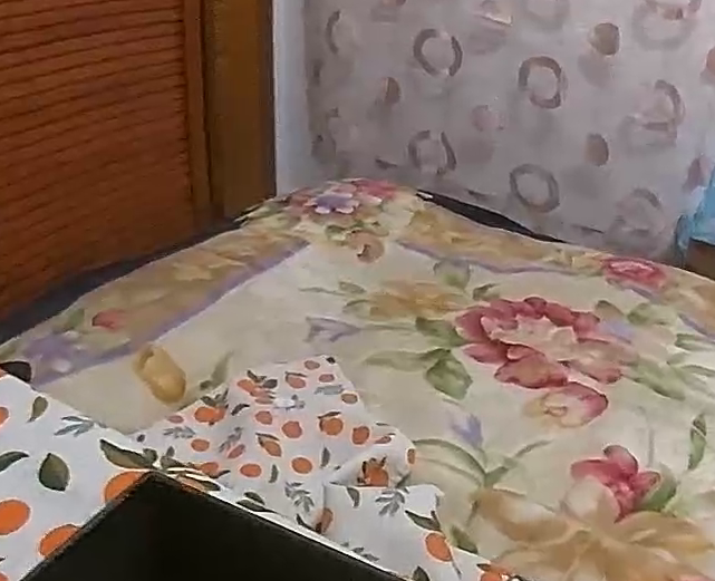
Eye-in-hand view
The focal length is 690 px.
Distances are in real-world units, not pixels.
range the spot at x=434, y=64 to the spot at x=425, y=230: 36in
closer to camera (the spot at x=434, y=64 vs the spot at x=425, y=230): the spot at x=425, y=230
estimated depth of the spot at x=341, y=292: 43in
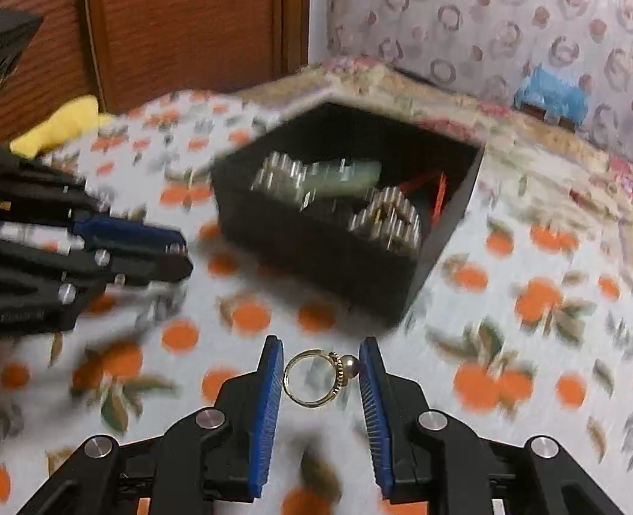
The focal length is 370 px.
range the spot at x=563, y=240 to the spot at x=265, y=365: 10in
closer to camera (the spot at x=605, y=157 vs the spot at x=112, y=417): the spot at x=112, y=417
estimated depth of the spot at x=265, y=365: 4in
